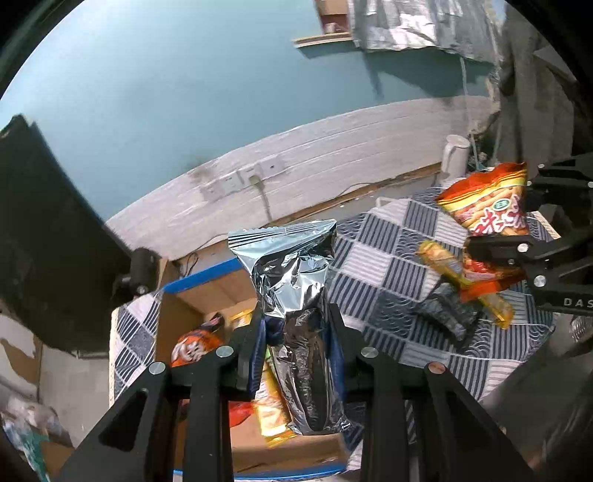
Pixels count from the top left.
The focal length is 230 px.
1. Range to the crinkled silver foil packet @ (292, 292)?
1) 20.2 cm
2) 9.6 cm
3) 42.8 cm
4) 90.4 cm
2) 9.6 cm
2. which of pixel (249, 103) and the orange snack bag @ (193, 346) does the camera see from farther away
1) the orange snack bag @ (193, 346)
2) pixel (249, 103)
2) pixel (249, 103)
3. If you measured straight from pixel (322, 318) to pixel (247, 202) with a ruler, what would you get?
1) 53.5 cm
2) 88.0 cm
2) 88.0 cm
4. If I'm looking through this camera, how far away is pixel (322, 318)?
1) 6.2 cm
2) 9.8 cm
2) 9.8 cm
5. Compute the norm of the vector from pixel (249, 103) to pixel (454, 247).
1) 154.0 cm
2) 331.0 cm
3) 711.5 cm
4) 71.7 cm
4) 71.7 cm
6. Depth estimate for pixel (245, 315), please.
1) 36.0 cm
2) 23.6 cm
1) 36.0 cm
